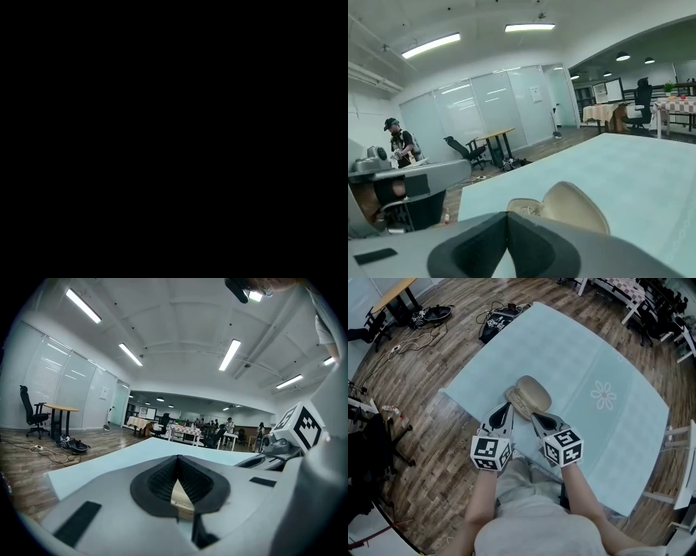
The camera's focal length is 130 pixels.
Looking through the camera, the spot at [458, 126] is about 10.0 ft away.
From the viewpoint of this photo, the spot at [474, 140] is 9.1 ft away.
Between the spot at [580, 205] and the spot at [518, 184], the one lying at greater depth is the spot at [518, 184].
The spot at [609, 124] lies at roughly 9.5 ft from the camera.
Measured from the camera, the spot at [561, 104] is 14.7 ft away.
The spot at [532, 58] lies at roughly 11.7 ft from the camera.
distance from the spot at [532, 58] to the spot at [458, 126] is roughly 9.6 ft
